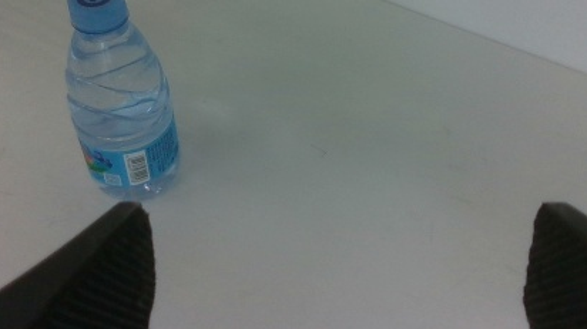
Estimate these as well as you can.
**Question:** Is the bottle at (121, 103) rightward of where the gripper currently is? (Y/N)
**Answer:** N.

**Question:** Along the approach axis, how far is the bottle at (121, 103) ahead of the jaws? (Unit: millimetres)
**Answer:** 265 millimetres in the pointing direction.

